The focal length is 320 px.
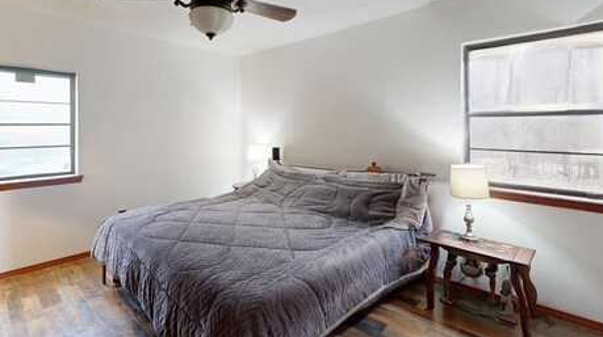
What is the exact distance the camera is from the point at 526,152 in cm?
272

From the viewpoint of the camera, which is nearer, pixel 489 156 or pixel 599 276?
pixel 599 276

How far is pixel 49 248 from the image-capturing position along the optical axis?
2.88 meters

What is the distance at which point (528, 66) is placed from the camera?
8.72 ft

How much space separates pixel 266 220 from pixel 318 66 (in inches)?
83.7

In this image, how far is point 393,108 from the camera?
3.23 metres

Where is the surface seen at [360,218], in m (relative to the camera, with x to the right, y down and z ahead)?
(0.45, 0.39, 2.63)

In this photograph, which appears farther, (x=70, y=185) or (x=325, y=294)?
(x=70, y=185)

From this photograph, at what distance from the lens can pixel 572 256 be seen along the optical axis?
2.49 meters

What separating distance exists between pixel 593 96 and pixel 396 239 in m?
1.64

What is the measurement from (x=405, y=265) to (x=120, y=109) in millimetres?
3224

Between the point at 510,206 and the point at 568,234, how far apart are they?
14.1 inches

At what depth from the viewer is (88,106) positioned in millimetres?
3065

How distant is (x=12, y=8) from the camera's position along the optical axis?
252 centimetres

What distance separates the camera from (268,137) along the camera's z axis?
439 centimetres

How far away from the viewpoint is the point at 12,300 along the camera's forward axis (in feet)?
7.43

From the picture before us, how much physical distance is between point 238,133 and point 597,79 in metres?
3.76

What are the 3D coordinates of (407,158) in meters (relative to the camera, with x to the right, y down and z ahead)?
(0.97, -0.11, 3.17)

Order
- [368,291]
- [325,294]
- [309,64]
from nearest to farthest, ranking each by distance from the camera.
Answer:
[325,294] < [368,291] < [309,64]

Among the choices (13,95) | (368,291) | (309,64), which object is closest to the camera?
(368,291)

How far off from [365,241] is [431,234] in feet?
2.48

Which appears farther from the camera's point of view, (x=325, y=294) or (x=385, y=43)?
(x=385, y=43)

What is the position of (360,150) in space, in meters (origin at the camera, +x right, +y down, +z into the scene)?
(0.60, -0.20, 3.50)
